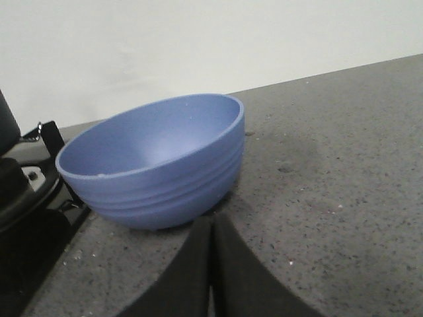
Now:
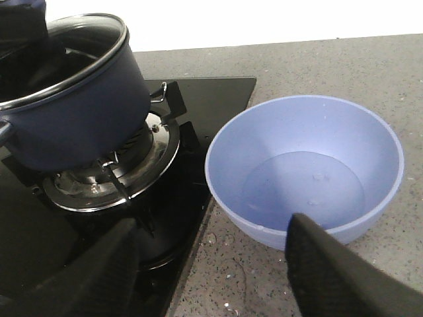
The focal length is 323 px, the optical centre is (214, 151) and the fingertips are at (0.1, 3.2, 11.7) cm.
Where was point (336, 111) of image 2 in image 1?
[198, 108]
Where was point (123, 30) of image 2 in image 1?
out of view
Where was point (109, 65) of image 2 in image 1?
out of view
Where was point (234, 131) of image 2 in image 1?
[99, 136]
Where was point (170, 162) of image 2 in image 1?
[43, 198]
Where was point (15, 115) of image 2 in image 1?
out of view
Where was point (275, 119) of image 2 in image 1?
[143, 125]
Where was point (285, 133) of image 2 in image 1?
[156, 140]
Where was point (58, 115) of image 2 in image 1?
out of view
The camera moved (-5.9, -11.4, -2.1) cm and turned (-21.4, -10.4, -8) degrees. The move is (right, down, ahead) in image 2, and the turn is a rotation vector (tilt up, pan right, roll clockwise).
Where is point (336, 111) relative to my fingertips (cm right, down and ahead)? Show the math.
In image 1: (198, 108)
Lens distortion: small
With the camera's turn undone = (198, 108) rotated by (21.4, 10.4, 8) degrees = (276, -27)
Disparity in y = -27 - 111 = -138 px
Pixels from centre = -27 - 151 = -178 px
Depth = (focal length * move down - pixels from centre * move ahead) / disparity = (323 * (-11.4) - (-178) * (-2.1)) / (-138) = (-3682.2 - 373.8) / (-138) = -4056 / (-138) = 29.4 cm
Right of the camera = (x - centre x) * depth / focal length = (336 - 214) * 29.4 / 323 = 11.1 cm
Down from the camera = (y - centre y) * depth / focal length = (111 - 151) * 29.4 / 323 = -3.6 cm
Offset = (right, down, depth) - fingertips = (11.1, -3.6, 29.4) - (0.1, 3.2, 11.7) = (11.0, -6.8, 17.7) cm
Would closing now pinch that exact spot? no
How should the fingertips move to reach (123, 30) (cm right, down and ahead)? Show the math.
In image 1: out of view, so can't triangulate
Depth ~ 31.0 cm
Right of the camera = (x - centre x) * depth / focal length = (123 - 214) * 31.0 / 323 = -8.7 cm
Down from the camera = (y - centre y) * depth / focal length = (30 - 151) * 31.0 / 323 = -11.6 cm
Offset = (right, down, depth) - fingertips = (-8.7, -11.6, 31.0) - (0.1, 3.2, 11.7) = (-8.8, -14.8, 19.3) cm
Would closing now pinch that exact spot? no
